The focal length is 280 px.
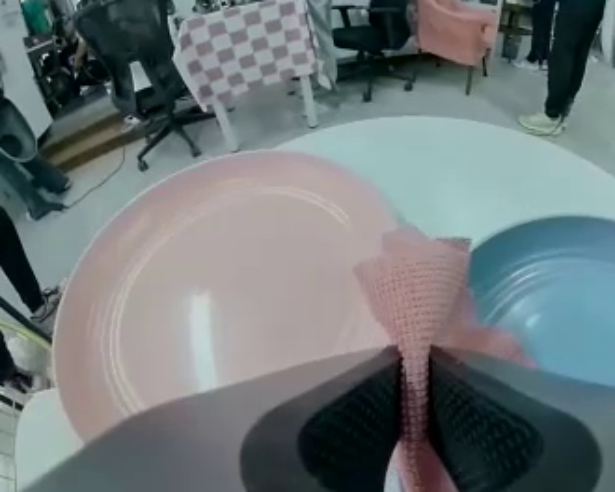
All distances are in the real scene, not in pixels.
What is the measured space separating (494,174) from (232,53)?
4.770 ft

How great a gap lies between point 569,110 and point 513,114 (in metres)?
0.38

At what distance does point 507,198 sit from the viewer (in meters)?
0.20

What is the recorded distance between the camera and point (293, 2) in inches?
44.20

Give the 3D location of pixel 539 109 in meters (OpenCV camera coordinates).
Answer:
(1.587, -0.978, 1.381)

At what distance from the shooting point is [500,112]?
142.5 cm

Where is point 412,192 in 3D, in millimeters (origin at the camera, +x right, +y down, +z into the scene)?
(90, -46, 230)

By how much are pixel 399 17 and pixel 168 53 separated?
1420 millimetres

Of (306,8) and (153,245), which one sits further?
(306,8)

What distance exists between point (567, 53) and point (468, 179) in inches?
63.82

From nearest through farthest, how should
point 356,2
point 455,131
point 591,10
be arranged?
point 455,131, point 591,10, point 356,2

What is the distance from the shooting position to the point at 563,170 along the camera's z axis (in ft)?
0.67

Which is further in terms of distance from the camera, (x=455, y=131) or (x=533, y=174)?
(x=455, y=131)

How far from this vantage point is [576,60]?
2.881 feet

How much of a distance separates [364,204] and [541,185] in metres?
0.18

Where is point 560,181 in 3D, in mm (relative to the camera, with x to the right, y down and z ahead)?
(243, -60, 197)

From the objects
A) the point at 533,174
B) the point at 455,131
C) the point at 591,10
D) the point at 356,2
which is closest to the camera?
the point at 533,174

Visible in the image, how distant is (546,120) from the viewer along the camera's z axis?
122.4 centimetres

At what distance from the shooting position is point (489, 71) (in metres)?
1.87

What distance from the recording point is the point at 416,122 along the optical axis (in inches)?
11.61

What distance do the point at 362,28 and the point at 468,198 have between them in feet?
6.81

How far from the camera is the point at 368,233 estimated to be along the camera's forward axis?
187 millimetres

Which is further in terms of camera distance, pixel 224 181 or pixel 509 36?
pixel 509 36
